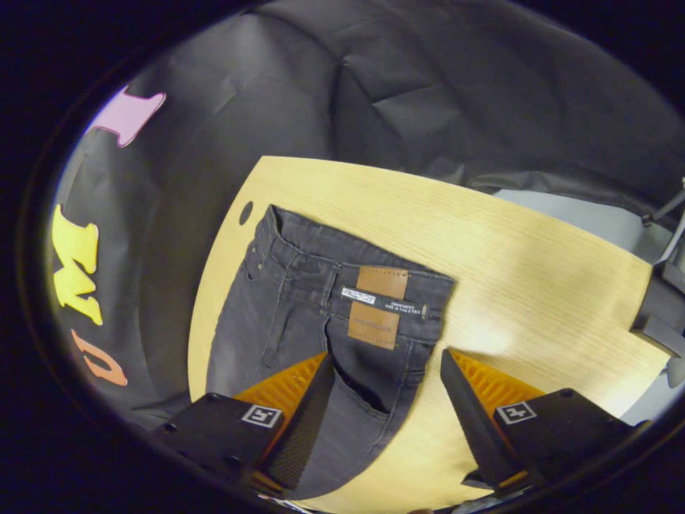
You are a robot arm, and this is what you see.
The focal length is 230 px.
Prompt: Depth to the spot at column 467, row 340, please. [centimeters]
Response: 11.9 cm

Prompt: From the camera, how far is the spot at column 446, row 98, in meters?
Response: 0.504 m

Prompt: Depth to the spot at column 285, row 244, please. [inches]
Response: 9.9 in

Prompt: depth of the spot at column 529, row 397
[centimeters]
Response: 5.6 cm

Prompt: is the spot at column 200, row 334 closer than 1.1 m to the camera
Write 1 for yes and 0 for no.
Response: 1

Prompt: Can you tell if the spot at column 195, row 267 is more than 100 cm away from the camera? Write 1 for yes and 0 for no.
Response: 0

